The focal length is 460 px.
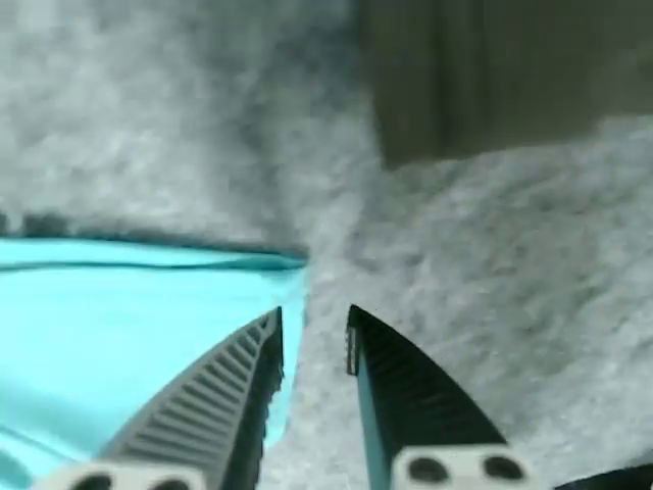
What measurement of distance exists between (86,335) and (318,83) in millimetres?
99

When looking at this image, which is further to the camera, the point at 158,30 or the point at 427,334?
the point at 427,334

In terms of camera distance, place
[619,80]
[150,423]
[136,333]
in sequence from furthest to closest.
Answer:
1. [136,333]
2. [619,80]
3. [150,423]

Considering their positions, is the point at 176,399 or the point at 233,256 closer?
the point at 176,399

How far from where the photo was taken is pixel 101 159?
11.0 centimetres

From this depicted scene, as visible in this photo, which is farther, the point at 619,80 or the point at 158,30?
the point at 619,80

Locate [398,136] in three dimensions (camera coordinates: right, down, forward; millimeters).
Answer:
(19, -28, 117)

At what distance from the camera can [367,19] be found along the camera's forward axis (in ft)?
0.326

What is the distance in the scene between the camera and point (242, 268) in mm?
133

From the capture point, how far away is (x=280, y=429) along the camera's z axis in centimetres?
16.7

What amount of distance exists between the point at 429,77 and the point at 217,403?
8.6cm

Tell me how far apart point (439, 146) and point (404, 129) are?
0.037 feet

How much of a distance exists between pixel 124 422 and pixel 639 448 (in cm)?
27.0

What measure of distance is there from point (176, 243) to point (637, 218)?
0.141m

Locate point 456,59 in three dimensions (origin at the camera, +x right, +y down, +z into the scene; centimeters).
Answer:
(3.1, -4.3, 10.7)

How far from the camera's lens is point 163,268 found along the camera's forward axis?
128 mm

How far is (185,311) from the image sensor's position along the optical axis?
136 mm

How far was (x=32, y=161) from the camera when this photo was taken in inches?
4.26

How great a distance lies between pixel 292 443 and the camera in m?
0.199

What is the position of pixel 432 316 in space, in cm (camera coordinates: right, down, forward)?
(3.8, 2.5, 16.2)

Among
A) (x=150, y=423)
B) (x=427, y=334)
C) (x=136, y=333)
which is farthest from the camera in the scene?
(x=427, y=334)

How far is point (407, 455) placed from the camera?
7.4cm

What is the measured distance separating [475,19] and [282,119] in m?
0.049
